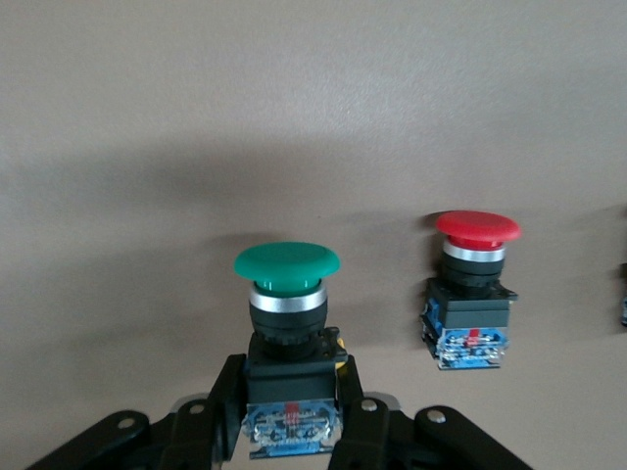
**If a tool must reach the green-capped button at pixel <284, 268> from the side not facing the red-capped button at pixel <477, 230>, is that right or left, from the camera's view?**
left

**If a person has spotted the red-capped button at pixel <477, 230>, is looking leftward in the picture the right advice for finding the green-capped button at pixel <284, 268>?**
yes

